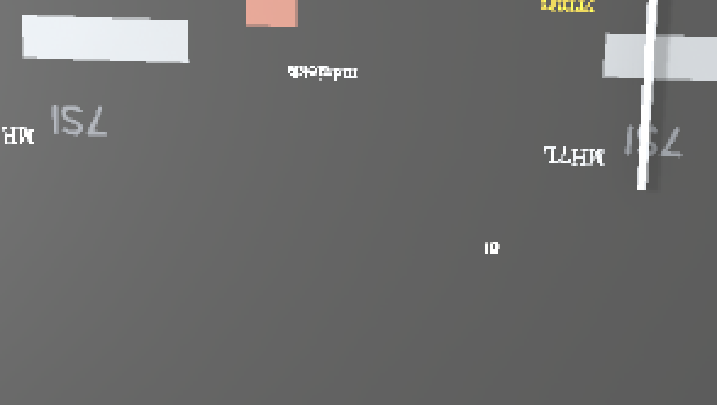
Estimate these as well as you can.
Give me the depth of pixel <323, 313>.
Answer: about 37.9 centimeters
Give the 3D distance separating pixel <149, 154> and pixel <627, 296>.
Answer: about 19.0 centimeters
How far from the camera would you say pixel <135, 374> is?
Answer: about 38.8 centimeters
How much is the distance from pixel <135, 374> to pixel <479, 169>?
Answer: about 15.8 centimeters
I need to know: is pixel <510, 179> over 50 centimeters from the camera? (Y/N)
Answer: N
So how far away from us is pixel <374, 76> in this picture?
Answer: about 36.4 centimeters
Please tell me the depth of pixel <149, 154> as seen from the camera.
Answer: about 37.4 centimeters
